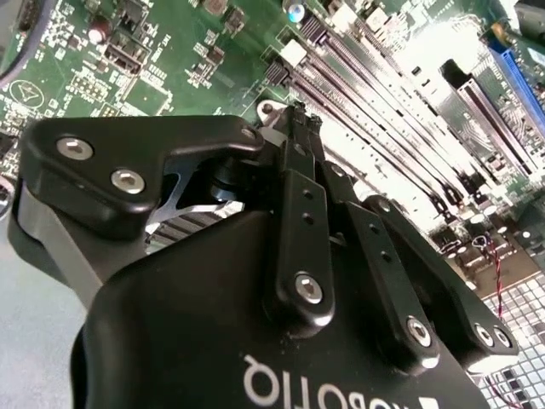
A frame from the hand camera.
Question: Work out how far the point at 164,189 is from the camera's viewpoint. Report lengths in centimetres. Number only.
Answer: 10

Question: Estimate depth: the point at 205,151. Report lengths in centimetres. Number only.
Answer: 10

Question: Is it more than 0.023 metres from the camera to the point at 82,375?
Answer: yes

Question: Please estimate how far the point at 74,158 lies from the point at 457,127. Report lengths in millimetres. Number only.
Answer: 178

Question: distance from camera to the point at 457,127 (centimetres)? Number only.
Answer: 18

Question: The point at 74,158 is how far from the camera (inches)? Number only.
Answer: 3

